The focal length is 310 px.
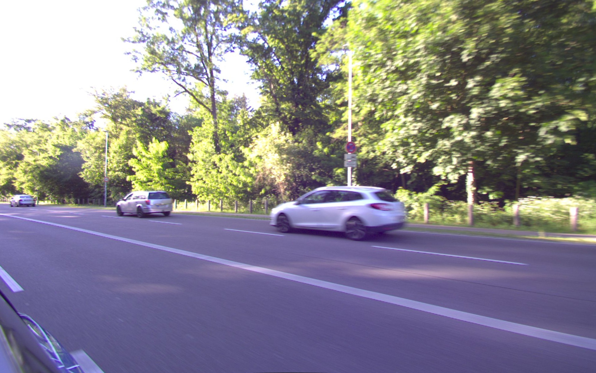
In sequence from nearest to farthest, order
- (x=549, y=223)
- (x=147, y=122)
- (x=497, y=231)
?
(x=497, y=231) → (x=549, y=223) → (x=147, y=122)

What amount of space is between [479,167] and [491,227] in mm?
3865

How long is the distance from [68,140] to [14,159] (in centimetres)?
2155

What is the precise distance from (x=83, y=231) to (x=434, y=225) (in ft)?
41.1

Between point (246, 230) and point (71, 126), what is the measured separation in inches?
2402

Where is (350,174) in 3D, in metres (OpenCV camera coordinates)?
(3.65, -0.69, 19.81)

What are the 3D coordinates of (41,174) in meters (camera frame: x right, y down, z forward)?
(-33.63, -1.36, 41.30)

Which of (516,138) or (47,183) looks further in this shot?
(47,183)

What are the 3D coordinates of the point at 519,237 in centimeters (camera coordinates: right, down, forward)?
(642, 143, 878)

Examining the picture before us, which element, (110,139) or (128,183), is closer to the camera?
(128,183)

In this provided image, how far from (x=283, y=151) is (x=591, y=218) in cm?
1588

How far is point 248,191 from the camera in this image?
80.1 feet

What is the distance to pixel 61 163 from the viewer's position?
43.0 m

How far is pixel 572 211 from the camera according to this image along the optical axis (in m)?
11.8

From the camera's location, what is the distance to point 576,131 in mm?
10428

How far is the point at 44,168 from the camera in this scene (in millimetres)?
41977

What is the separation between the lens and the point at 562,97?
365 inches

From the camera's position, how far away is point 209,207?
26.9m

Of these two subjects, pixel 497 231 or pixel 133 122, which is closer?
pixel 497 231

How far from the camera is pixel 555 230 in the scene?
434 inches

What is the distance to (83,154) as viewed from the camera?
1541 inches

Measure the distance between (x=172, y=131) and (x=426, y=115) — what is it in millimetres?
33917

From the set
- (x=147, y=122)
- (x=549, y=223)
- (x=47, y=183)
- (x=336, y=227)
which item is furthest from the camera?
(x=47, y=183)
